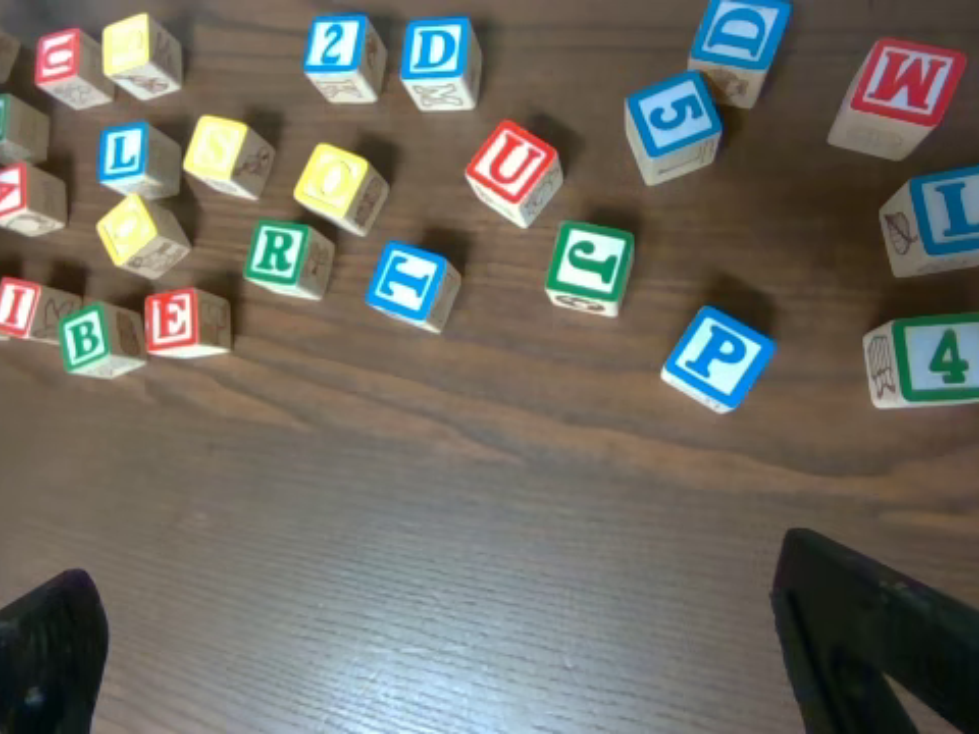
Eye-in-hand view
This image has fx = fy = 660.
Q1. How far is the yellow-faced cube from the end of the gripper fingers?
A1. About 0.246 metres.

